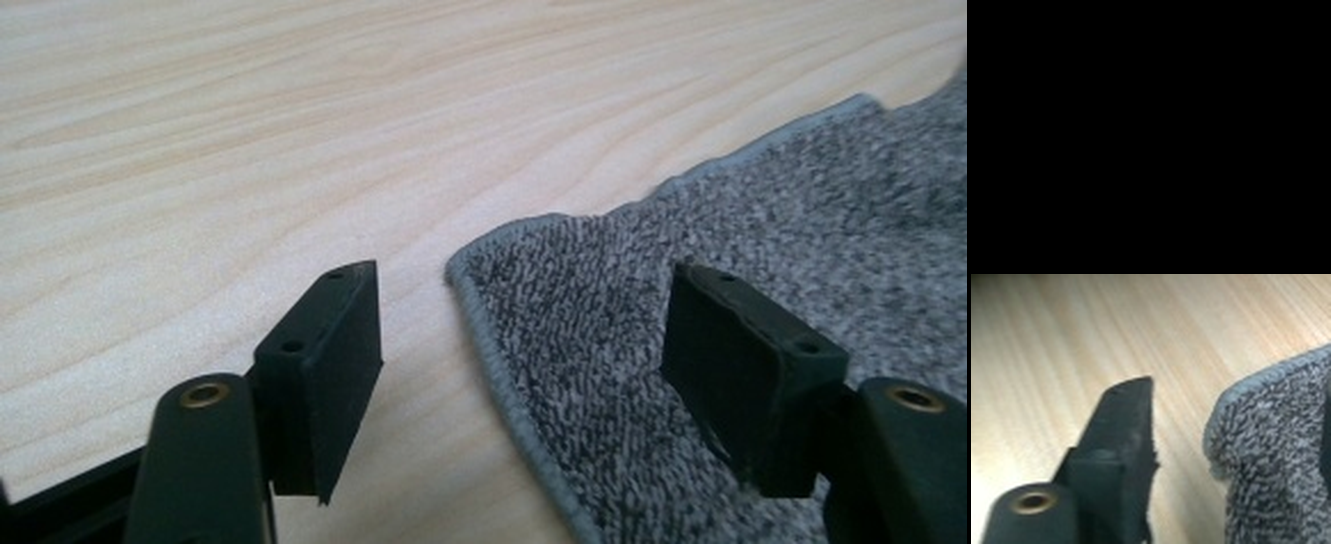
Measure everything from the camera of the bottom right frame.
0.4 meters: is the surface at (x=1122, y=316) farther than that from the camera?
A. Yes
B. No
B.

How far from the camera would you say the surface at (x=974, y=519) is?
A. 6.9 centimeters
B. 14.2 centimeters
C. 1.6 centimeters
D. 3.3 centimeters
B.

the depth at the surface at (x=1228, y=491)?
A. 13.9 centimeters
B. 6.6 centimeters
A.

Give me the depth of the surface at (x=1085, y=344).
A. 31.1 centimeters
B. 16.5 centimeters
B.

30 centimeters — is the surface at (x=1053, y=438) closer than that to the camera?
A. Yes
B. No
A.

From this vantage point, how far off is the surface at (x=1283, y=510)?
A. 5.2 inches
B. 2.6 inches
A.

